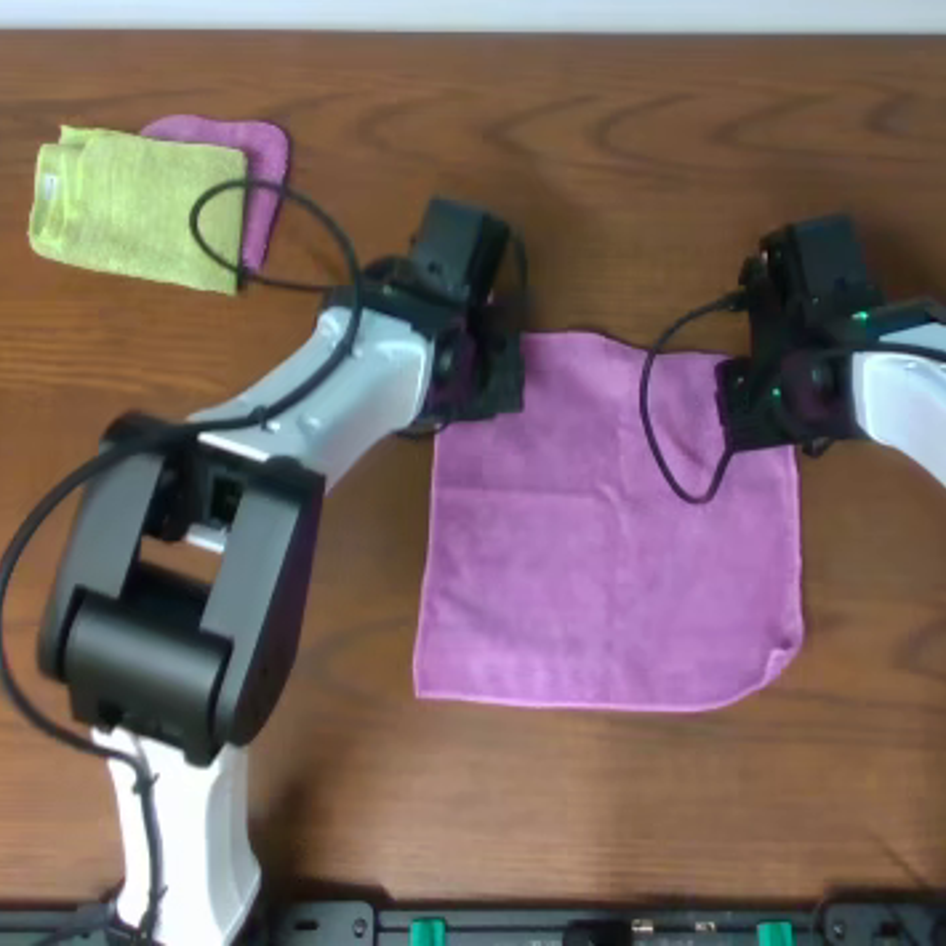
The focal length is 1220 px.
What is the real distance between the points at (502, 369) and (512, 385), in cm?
1.4
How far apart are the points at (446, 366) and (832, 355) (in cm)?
22.1
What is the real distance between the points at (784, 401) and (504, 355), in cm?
20.0
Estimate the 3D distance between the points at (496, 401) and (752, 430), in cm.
18.2
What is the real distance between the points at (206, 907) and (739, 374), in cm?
48.3
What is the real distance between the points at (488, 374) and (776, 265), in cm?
21.7
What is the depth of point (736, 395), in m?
0.86
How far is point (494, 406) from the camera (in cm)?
86.6
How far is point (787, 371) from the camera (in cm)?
81.8
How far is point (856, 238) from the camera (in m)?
0.75
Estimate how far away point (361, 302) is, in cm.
68.6
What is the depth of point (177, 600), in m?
0.51
